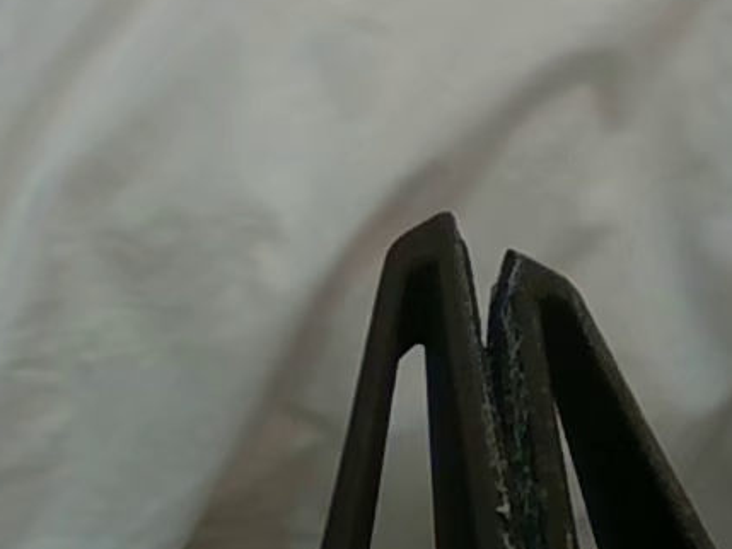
- does the point at 152,16 sit further than 86 centimetres away from the lens
- no
- How far off is the point at 152,16 from the point at 717,7? Give it in cm.
- approximately 17.6 centimetres
- Quick one: depth of the point at 241,283? Give it in cm.
- approximately 33.6 centimetres
- For this image, determine the depth of the point at 497,99. Give it in cm.
- approximately 33.1 centimetres
- How far apart, point to point, are the point at 497,99 and the point at 258,205? Give it in cm.
- approximately 7.8 centimetres
- What's the as-the-crow-flies distance from the point at 478,202 to the point at 166,16? Give it in cm.
- approximately 11.4 centimetres
- How far is the point at 478,202 from where the picture was taken? Give it in cm.
- approximately 34.1 centimetres
